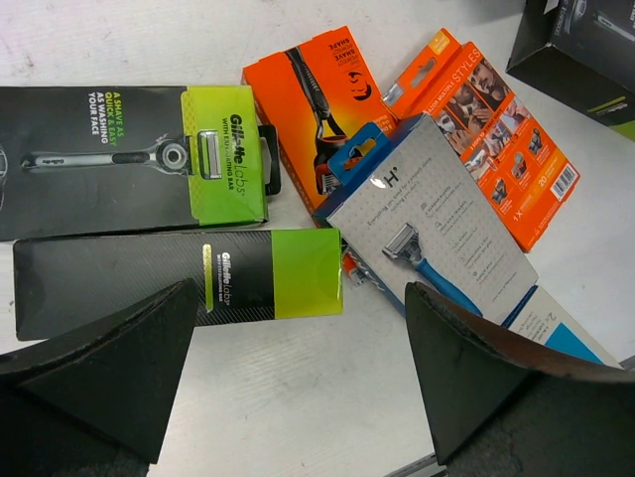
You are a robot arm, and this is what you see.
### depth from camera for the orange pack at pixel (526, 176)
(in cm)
Roughly 35.8 centimetres

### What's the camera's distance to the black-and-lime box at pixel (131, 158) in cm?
Roughly 25.7 centimetres

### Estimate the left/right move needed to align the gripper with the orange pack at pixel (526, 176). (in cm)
Right: 19.7 centimetres

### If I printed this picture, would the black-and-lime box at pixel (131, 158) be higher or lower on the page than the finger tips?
Higher

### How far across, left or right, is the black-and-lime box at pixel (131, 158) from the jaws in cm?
Left: 11.9 centimetres

